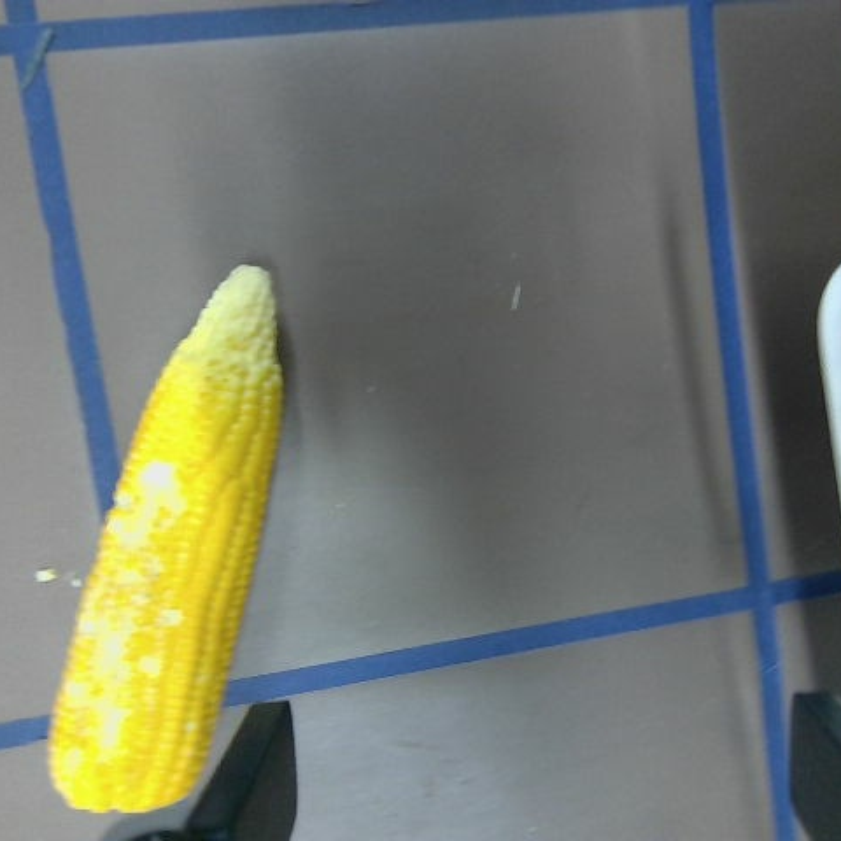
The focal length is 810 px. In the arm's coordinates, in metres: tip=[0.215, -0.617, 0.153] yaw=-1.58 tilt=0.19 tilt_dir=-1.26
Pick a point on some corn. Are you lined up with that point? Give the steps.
Corn: pixel (179, 579)
Spot straight below the gripper: (436, 552)
Gap right in the picture ≈ -0.086 m
Gap up in the picture ≈ 0.006 m (measured in the arm's xy plane; from this camera angle, the point appears below the landing spot)
Picture right, in the arm's axes = (cos(yaw), sin(yaw)) = (cos(-1.58), sin(-1.58)) = (-0.009, -1.000)
Picture up, in the arm's axes = (-sin(yaw), cos(yaw)) = (1.000, -0.009)
Move = gap right * picture right + gap up * picture up = -0.086 * (-0.009, -1.000) + 0.006 * (1.000, -0.009) = (0.007, 0.086) m
Target = tip + move = (0.215, -0.617) + (0.007, 0.086) = (0.222, -0.531) m
Length of the move = sqrt(0.007^2 + 0.086^2) = 0.086 m
Lined up (within 0.02 m)? 0.086 >= 0.02, so no
